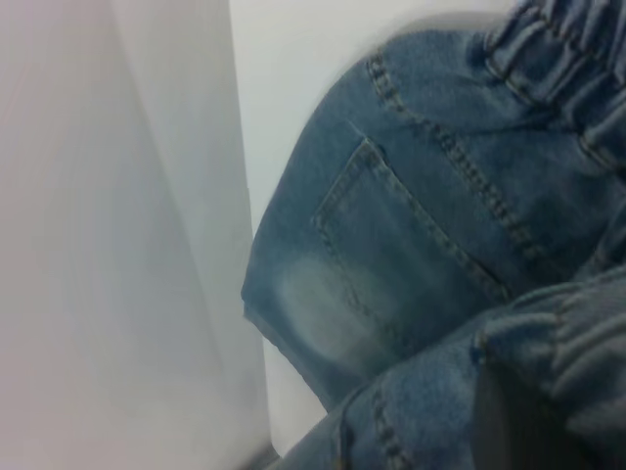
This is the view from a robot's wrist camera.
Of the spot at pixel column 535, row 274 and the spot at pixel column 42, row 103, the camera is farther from the spot at pixel column 42, row 103.
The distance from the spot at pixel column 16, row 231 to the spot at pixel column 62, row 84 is 10.7 cm.
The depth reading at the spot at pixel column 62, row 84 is 34.4 cm.
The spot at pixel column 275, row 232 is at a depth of 41.6 cm.
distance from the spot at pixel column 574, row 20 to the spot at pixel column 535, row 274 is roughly 10.8 cm
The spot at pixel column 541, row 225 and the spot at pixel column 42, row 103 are 27.5 cm apart.
